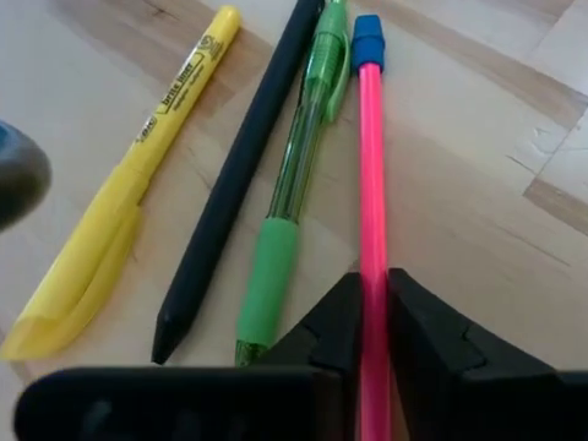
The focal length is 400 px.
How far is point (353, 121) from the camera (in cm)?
12.5
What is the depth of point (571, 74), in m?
0.12
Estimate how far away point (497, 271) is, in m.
0.10
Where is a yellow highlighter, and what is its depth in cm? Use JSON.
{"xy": [130, 210], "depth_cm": 12.8}
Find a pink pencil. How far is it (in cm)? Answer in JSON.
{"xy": [368, 184], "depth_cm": 11.4}
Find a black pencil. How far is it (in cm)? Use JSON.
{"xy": [234, 195], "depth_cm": 12.2}
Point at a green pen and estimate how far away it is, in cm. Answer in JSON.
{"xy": [295, 184], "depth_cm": 11.7}
